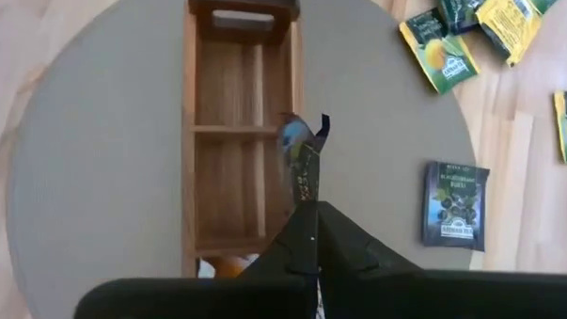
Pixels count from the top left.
Depth estimate for pixel (482,199), please.
From where the picture was taken, pixel (482,199) is about 10.9 inches away.

Looking at this photo, what's the depth of pixel (210,32)?
The z-distance from the camera to pixel (210,32) is 8.7 inches.

When you look at this photo, can you tell me which of the two, pixel (133,62) or pixel (388,304), is positioned farther away from the camera that took it?
Given pixel (133,62) and pixel (388,304), the farther one from the lens is pixel (133,62).

For this image, determine the depth of pixel (254,229).
From where the picture was taken, pixel (254,229) is about 9.1 inches away.

